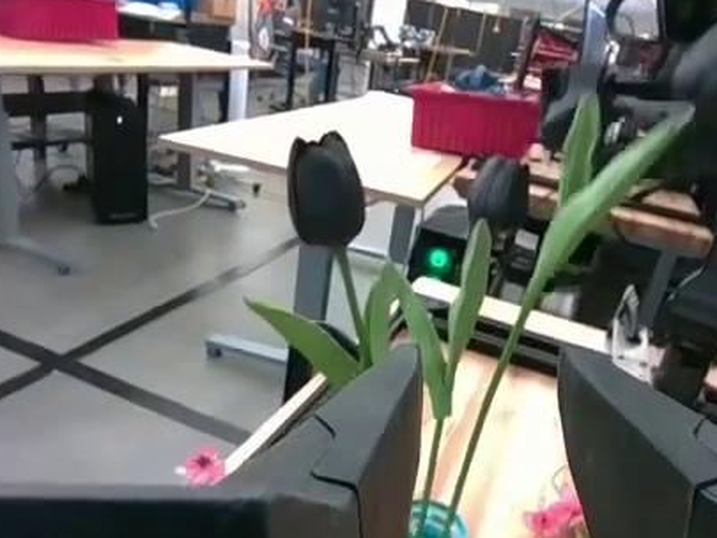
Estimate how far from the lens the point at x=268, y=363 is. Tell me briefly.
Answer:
The point at x=268, y=363 is at a depth of 7.3ft.
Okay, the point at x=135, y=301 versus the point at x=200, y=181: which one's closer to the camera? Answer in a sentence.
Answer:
In this photo, of the point at x=135, y=301 and the point at x=200, y=181, the one closer to the camera is the point at x=135, y=301.
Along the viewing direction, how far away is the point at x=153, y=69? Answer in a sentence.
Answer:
The estimated depth of the point at x=153, y=69 from the camera is 9.4ft.
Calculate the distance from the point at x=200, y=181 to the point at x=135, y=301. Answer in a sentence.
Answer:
The segment joining the point at x=200, y=181 and the point at x=135, y=301 has a length of 5.2ft.
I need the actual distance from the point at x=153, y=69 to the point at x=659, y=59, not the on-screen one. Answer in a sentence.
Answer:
The distance from the point at x=153, y=69 to the point at x=659, y=59 is 9.6ft.
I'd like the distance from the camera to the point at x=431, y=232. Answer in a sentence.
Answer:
The range from the camera to the point at x=431, y=232 is 7.8ft.
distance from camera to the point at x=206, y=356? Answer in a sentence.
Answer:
The distance from the camera to the point at x=206, y=356 is 7.3ft.
